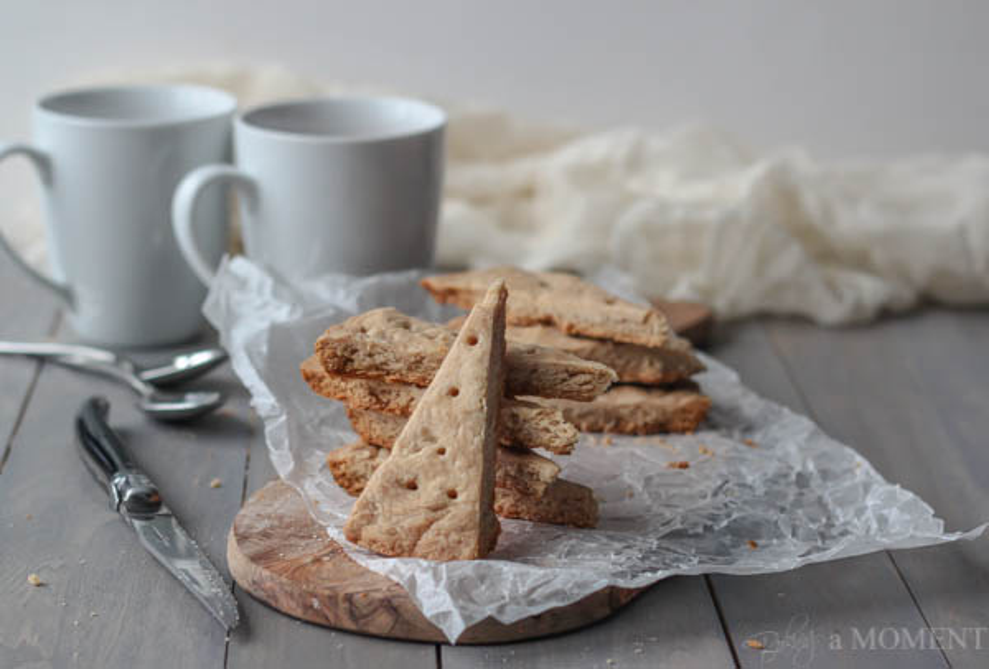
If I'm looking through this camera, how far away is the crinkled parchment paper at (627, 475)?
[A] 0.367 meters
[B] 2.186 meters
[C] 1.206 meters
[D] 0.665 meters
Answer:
[D]
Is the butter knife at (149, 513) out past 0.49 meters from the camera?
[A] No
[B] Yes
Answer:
[B]
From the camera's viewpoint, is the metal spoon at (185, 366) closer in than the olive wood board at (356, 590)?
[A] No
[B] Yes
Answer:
[A]
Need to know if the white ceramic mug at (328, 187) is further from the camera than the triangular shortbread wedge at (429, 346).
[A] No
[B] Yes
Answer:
[B]
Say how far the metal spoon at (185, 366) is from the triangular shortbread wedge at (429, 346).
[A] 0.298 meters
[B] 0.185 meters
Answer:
[B]
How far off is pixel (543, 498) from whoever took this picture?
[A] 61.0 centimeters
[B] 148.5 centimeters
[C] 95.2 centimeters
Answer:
[A]
